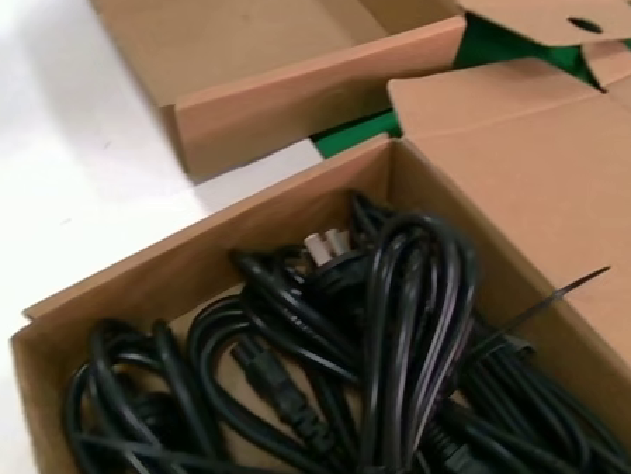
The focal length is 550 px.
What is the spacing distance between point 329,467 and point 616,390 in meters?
0.118

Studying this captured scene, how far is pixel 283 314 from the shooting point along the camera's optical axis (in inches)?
9.44

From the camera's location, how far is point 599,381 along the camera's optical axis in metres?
0.207

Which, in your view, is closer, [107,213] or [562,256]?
[562,256]

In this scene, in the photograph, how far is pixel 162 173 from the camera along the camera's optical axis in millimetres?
332

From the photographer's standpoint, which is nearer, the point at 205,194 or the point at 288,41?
the point at 205,194

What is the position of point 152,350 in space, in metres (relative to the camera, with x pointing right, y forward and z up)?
(-0.070, 0.240, -0.049)

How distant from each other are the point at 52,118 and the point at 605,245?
1.075ft

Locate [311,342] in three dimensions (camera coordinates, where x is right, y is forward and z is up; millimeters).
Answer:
(-2, 235, -45)

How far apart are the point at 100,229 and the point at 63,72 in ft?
0.444

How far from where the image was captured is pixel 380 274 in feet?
0.688

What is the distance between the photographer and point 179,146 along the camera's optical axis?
11.89 inches

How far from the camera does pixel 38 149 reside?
0.346 m

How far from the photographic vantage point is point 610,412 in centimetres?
20.6

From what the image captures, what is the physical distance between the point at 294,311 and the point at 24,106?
9.69 inches

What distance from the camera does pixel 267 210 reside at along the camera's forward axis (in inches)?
9.99

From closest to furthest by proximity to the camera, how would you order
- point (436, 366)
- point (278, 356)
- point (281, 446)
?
1. point (436, 366)
2. point (281, 446)
3. point (278, 356)

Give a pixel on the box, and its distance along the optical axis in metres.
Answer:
(187, 262), 0.249 metres
